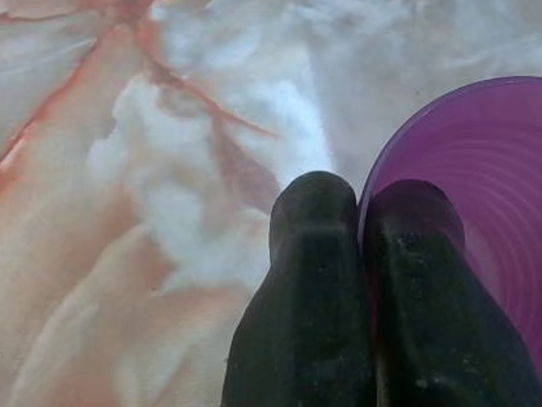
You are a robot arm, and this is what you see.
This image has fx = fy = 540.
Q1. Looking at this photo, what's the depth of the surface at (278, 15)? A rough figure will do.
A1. about 22 centimetres

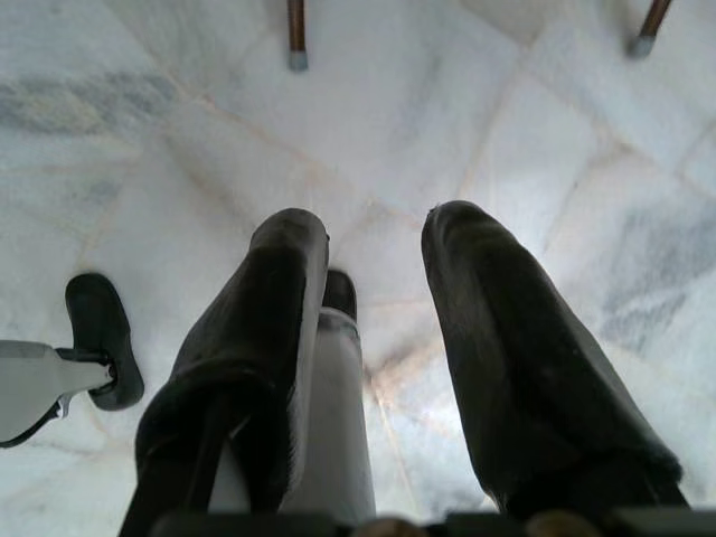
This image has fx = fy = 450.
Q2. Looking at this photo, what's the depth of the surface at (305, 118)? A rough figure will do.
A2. about 63 centimetres

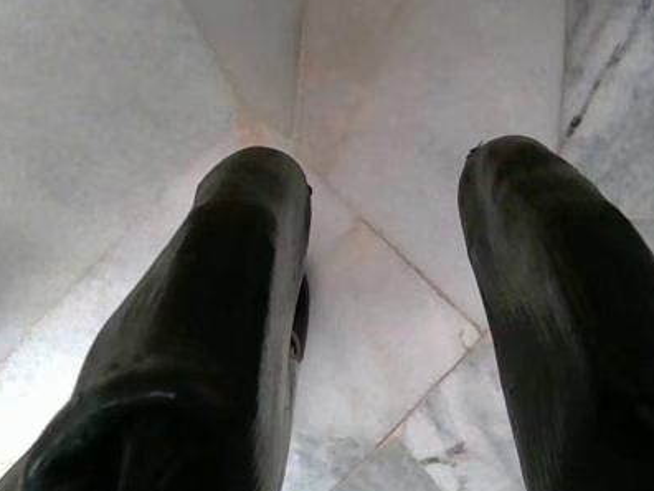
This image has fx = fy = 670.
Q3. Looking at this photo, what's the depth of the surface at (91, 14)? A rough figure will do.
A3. about 63 centimetres

